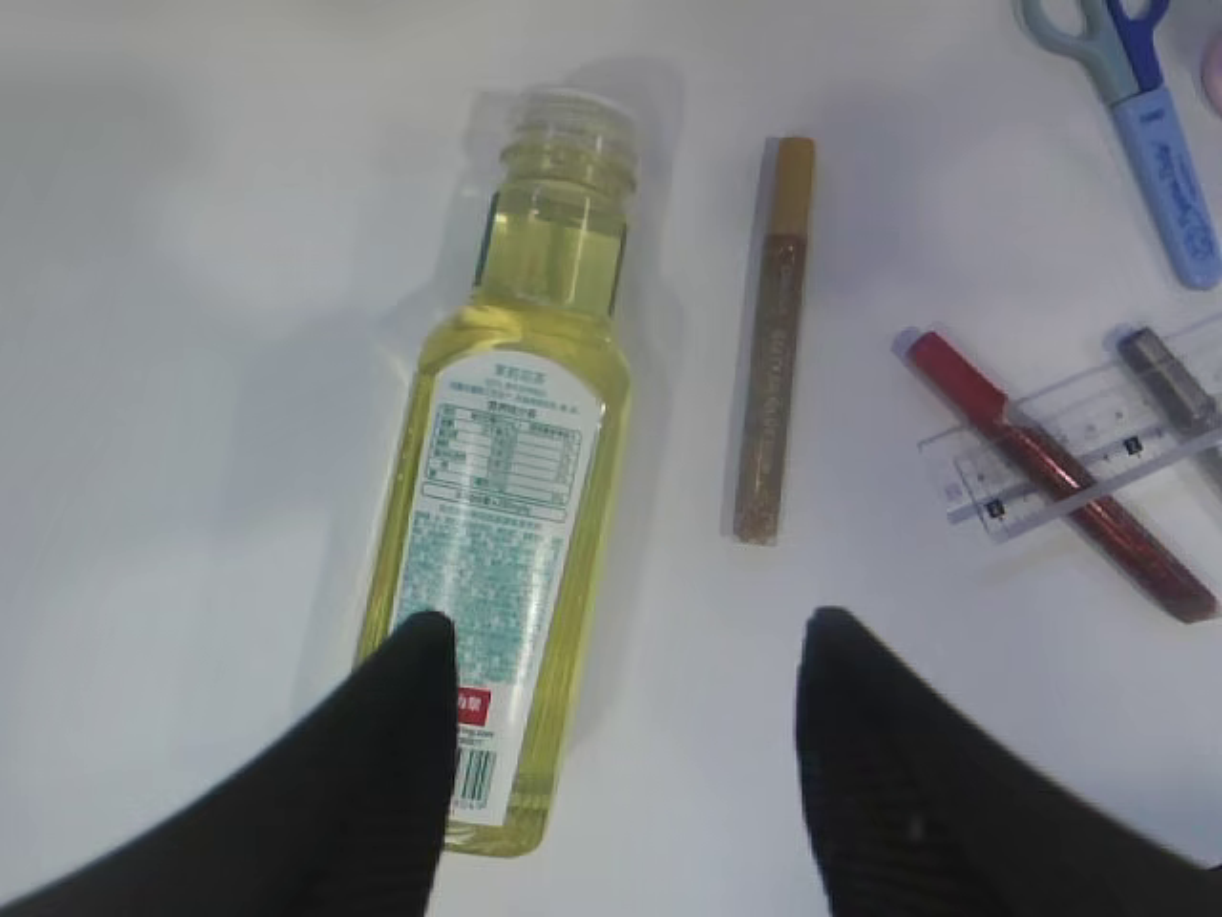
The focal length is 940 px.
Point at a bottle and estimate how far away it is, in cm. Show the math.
Location: (510, 499)
Endpoints: (398, 448), (613, 489)
Span in pixels = √((613 - 398)² + (489 - 448)²) = 219 px
Real span ≈ 5.8 cm
Depth = focal length × real span / span in pixels = 940 × 5.8 / 219 = 24.9 cm
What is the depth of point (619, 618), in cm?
30.4
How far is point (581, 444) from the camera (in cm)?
24.3
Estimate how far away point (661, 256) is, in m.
0.309
